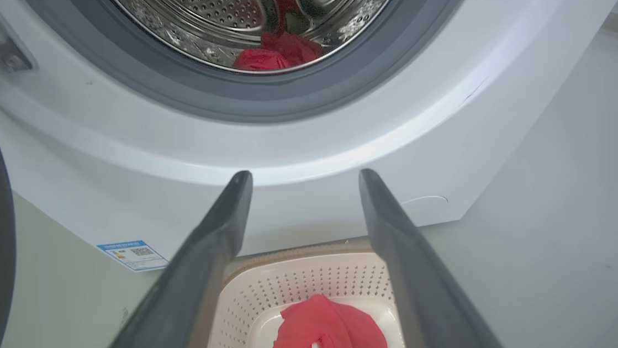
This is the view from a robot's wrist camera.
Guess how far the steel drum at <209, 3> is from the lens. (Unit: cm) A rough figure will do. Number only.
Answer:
53
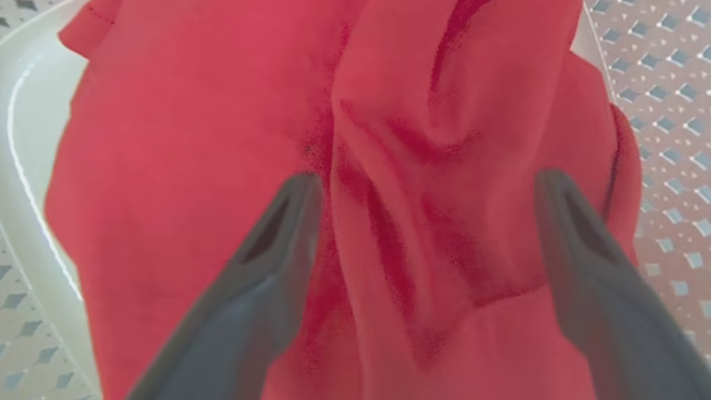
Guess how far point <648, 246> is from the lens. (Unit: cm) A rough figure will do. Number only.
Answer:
22
